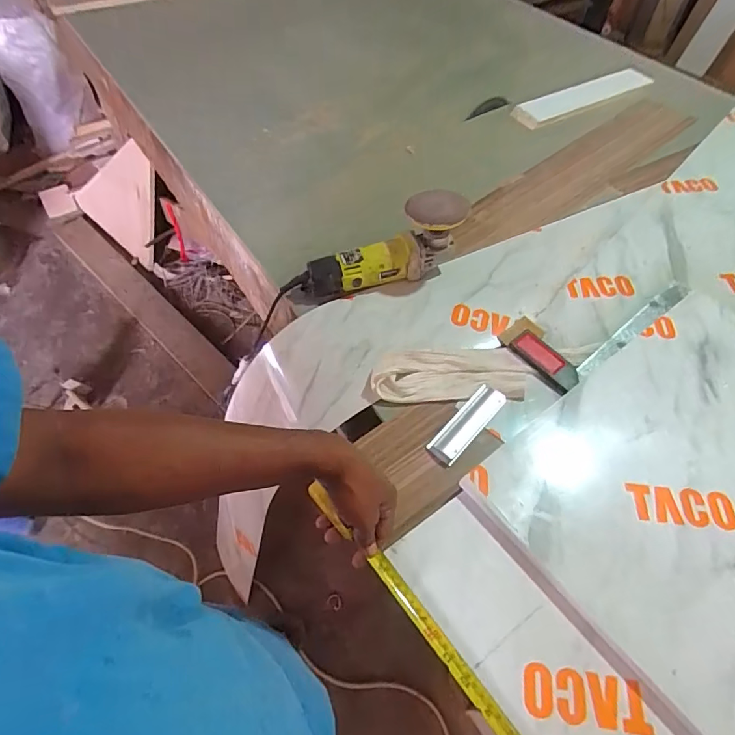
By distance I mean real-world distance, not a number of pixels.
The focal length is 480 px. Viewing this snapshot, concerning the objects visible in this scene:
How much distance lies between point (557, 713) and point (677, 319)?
0.552 metres

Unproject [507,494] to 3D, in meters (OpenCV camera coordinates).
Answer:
(0.159, 0.144, 0.541)

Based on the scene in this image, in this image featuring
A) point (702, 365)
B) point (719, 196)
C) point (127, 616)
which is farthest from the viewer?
point (719, 196)

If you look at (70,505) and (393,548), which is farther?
(393,548)

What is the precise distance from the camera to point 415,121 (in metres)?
1.120

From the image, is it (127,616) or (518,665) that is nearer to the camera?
(127,616)

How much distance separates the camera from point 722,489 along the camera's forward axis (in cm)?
54.0

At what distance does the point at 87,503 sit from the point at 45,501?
0.092 ft

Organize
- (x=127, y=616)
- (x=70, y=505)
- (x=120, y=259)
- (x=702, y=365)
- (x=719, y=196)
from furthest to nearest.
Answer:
1. (x=120, y=259)
2. (x=719, y=196)
3. (x=702, y=365)
4. (x=70, y=505)
5. (x=127, y=616)

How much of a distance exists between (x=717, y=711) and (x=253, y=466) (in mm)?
463

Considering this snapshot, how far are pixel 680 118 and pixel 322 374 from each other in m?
1.148

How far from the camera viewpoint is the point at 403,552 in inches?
20.38

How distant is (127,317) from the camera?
1844 mm

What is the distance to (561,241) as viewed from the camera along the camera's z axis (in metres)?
0.862

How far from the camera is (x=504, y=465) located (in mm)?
565

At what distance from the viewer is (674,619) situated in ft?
1.526

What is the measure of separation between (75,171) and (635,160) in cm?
245.5

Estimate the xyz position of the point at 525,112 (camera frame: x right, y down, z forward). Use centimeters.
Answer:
(37.2, -59.8, 111.5)

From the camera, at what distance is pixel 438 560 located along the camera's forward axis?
0.514 metres

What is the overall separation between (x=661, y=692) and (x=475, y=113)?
3.699 feet

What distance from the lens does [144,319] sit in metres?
1.812

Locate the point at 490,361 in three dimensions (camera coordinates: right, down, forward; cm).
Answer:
(17.7, -0.8, 68.3)

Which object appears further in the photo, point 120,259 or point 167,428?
point 120,259
